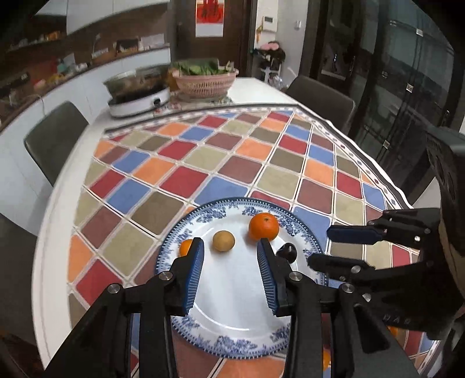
In the camera's frame, moving the small tan round fruit near (223,239) to where the blue-rimmed white plate near (230,322) is takes 0.8 centimetres to the right, 8.8 centimetres down and 5.0 centimetres back.
The small tan round fruit near (223,239) is the target; the vertical direction the pink basket near (209,85) needs to travel in the image is down.
In distance from the camera, the pink basket near (209,85) compared with the blue-rimmed white plate near (230,322) is farther.
